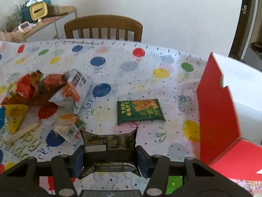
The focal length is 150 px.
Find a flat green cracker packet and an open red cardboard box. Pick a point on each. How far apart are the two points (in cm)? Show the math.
Flat green cracker packet: pixel (140, 111), depth ≈ 26.2 cm
Open red cardboard box: pixel (216, 111), depth ≈ 18.5 cm
Offset in the image plane ≈ 10.7 cm
Depth offset = 26.2 − 18.5 = 7.7 cm
Straight-line distance = √(offset in the image plane² + depth offset²) = √(10.7² + 7.7²) = 13.2 cm
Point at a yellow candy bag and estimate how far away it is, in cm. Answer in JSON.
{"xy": [15, 116], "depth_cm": 26.0}
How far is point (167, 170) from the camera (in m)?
0.07
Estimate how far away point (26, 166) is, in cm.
7.5
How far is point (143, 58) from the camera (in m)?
0.40
